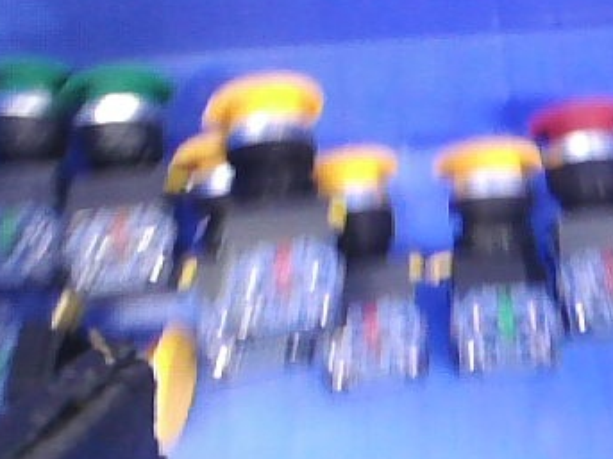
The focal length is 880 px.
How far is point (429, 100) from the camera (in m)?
0.334
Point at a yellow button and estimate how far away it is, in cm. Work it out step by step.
Position in the image: (281, 93)
Edges: (206, 107), (321, 94)
Span in the image = sqrt((321 - 206)**2 + (107 - 94)**2) = 116 px
Actual span ~ 3.7 cm
Distance from the camera = focal length * actual span / span in the image = 880 * 3.7 / 116 = 28.1 cm
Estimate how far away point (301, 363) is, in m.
0.291
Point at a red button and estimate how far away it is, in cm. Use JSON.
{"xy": [599, 111], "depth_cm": 29.6}
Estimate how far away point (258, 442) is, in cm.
29.8
